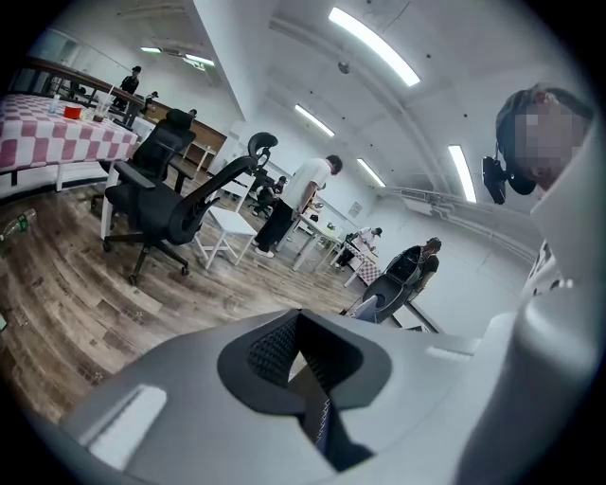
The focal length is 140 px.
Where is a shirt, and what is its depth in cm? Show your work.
Location: (314, 170)
Endpoints: (284, 202), (325, 161)
Size in pixels = √((325 − 284)² + (202 − 161)²) = 58 px
Physical size ≈ 72.8 cm
Depth = focal length × physical size ÷ size in pixels = 140 × 72.8 ÷ 58 = 175.7 cm
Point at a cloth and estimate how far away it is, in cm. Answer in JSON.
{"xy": [278, 223], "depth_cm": 192.8}
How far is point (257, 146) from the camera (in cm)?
66.2
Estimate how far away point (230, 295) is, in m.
1.08
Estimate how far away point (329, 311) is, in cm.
176.7
